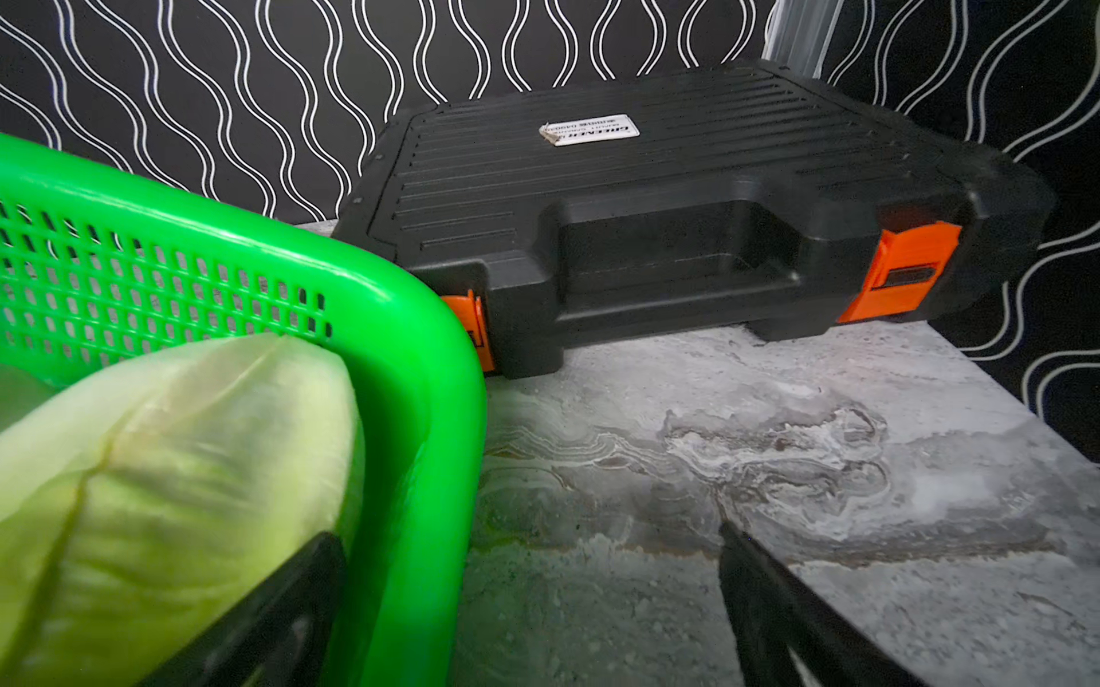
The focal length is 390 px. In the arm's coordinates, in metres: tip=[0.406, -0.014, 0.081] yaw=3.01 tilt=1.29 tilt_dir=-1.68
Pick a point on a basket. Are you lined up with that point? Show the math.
Basket: at (139, 268)
Spot straight below the gripper: (552, 633)
Offset right in the picture ~ -0.155 m
Offset up in the picture ~ 0.090 m
Picture right, in the arm's axes = (cos(yaw), sin(yaw)) = (cos(3.01), sin(3.01)) = (-0.991, 0.131)
Picture up, in the arm's axes = (-sin(yaw), cos(yaw)) = (-0.131, -0.991)
Move = offset right * picture right + offset up * picture up = -0.155 * (-0.991, 0.131) + 0.090 * (-0.131, -0.991) = (0.142, -0.109) m
Target = tip + move = (0.406, -0.014) + (0.142, -0.109) = (0.548, -0.123) m
Distance to move = sqrt(0.142**2 + (-0.109)**2) = 0.179 m
Lined up (within 0.02 m)? 0.179 >= 0.02, so no
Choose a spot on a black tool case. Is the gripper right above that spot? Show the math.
Black tool case: at (727, 218)
Spot straight below the gripper: (552, 633)
Offset right in the picture ~ 0.107 m
Offset up in the picture ~ 0.167 m
Picture right, in the arm's axes = (cos(yaw), sin(yaw)) = (cos(3.01), sin(3.01)) = (-0.991, 0.131)
Picture up, in the arm's axes = (-sin(yaw), cos(yaw)) = (-0.131, -0.991)
Move = offset right * picture right + offset up * picture up = 0.107 * (-0.991, 0.131) + 0.167 * (-0.131, -0.991) = (-0.128, -0.151) m
Target = tip + move = (0.406, -0.014) + (-0.128, -0.151) = (0.278, -0.165) m
Distance to move = sqrt((-0.128)**2 + (-0.151)**2) = 0.198 m
Lined up (within 0.02 m)? 0.198 >= 0.02, so no
